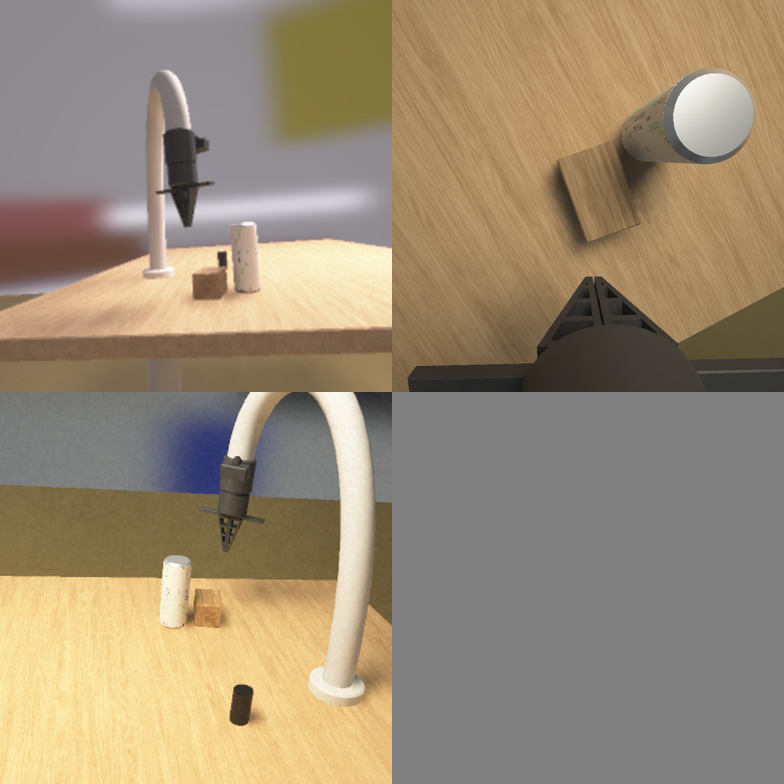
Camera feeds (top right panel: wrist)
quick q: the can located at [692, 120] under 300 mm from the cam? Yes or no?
Yes

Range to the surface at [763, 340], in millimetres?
Depth: 1329 mm.

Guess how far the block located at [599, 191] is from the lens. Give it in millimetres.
249 mm from the camera.

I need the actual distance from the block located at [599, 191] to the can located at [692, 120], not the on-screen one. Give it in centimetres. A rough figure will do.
Approximately 11 cm.

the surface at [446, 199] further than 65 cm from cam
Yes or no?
No

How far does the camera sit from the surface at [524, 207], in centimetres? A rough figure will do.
Maybe 29 cm.

